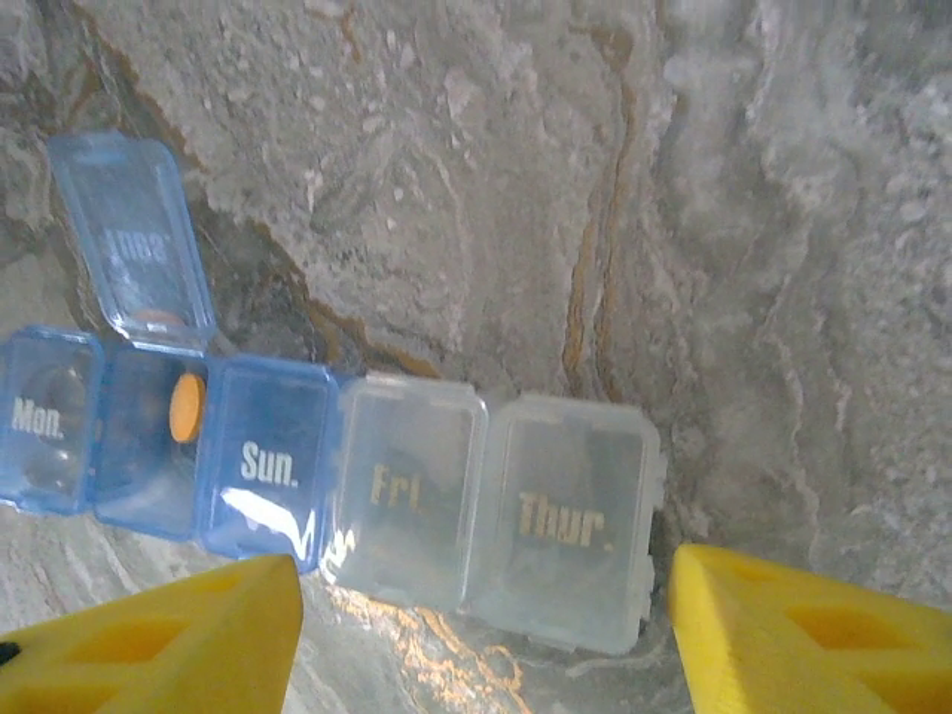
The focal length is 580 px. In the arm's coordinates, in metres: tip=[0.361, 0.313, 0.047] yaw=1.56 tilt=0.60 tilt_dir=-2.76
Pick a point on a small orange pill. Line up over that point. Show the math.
Small orange pill: at (186, 408)
Spot straight below the gripper: (495, 566)
Error right in the image ≈ -0.073 m
Error up in the image ≈ 0.029 m
Image right, in the arm's axes = (cos(yaw), sin(yaw)) = (cos(1.56), sin(1.56)) = (0.011, 1.000)
Image up, in the arm's axes = (-sin(yaw), cos(yaw)) = (-1.000, 0.011)
Move = error right * image right + error up * image up = -0.073 * (0.011, 1.000) + 0.029 * (-1.000, 0.011) = (-0.030, -0.073) m
Target = tip + move = (0.361, 0.313) + (-0.030, -0.073) = (0.331, 0.240) m
Distance to move = sqrt((-0.030)^2 + (-0.073)^2) = 0.079 m
Lined up before the move (within 0.02 m)? 0.079 >= 0.02, so no
